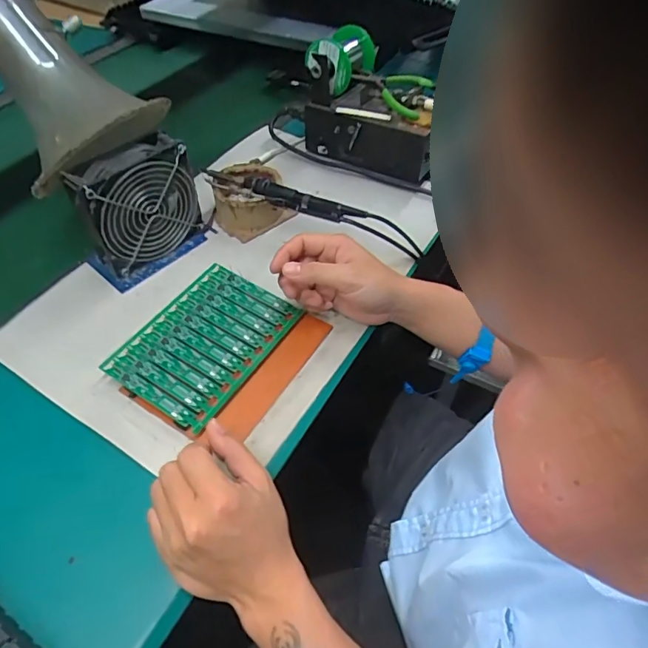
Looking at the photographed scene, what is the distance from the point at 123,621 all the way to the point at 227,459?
0.129 metres

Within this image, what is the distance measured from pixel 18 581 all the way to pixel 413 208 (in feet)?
1.799

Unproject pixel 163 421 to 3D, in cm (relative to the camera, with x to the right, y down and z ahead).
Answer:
(-14.4, 8.7, 42.6)

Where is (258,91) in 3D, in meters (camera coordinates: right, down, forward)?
(-0.111, -0.394, 0.803)

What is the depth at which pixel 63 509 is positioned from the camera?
38.1 cm

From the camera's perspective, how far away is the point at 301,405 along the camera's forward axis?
43.7cm

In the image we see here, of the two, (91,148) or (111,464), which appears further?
(91,148)

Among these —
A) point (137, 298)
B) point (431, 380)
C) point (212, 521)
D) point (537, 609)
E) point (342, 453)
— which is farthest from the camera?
point (431, 380)

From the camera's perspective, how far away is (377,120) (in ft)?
1.996

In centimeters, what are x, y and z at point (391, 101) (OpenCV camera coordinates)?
(8.7, -28.7, 61.2)

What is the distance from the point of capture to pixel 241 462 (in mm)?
368

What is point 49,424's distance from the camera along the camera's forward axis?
1.377 feet

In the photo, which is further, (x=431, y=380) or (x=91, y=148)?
(x=431, y=380)

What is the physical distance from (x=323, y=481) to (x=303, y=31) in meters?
0.790

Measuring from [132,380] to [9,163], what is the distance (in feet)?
1.533

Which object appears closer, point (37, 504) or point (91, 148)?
point (37, 504)

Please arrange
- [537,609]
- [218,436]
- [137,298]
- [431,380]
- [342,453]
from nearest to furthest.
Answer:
[537,609]
[218,436]
[137,298]
[342,453]
[431,380]

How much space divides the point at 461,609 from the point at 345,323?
0.890 feet

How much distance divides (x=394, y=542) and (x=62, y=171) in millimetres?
481

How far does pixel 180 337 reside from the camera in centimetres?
46.7

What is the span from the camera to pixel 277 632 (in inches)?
13.07

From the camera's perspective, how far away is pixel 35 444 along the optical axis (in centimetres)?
41.0

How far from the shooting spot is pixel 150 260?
0.536 meters
